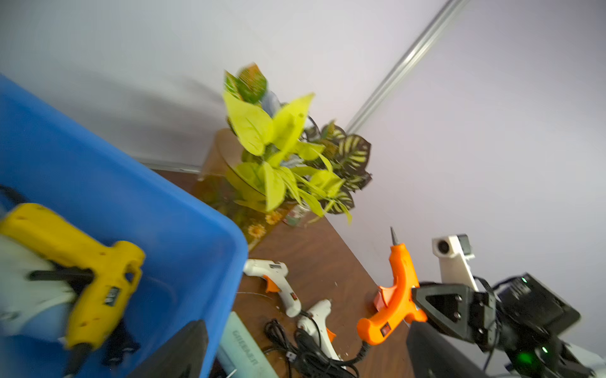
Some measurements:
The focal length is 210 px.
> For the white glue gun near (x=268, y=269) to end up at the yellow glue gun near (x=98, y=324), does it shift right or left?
Left.
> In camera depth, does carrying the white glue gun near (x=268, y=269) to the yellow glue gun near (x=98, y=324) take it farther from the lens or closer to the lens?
Closer.
